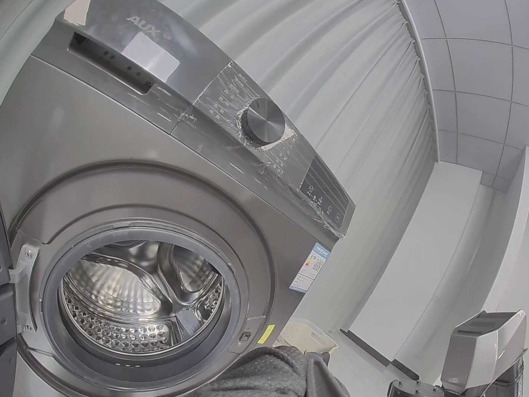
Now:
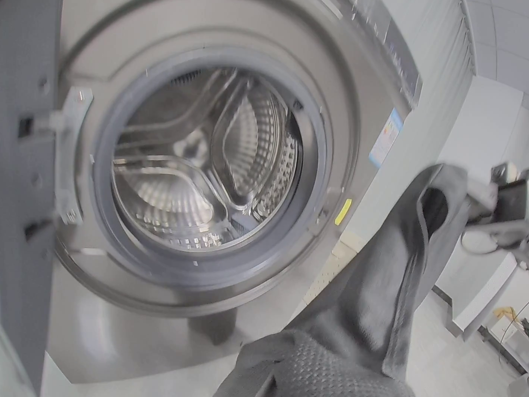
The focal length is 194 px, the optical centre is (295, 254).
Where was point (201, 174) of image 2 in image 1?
[149, 275]
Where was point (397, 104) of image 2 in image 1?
[320, 238]
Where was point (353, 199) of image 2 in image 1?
[276, 324]
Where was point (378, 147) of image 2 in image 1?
[300, 278]
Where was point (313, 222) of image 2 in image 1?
[234, 345]
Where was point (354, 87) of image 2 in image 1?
[267, 237]
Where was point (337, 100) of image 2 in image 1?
[250, 250]
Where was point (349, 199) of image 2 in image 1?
[272, 325]
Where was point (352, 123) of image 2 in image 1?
[267, 266]
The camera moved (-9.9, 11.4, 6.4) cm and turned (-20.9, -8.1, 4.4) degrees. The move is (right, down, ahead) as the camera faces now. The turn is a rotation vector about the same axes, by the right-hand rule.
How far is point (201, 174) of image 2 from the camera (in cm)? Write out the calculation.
Match in image 1: (149, 275)
Lens distortion: too large to triangulate
Depth ≈ 46.5 cm
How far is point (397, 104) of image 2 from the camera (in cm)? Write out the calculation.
Match in image 1: (320, 238)
Lens distortion: too large to triangulate
Depth ≈ 29.7 cm
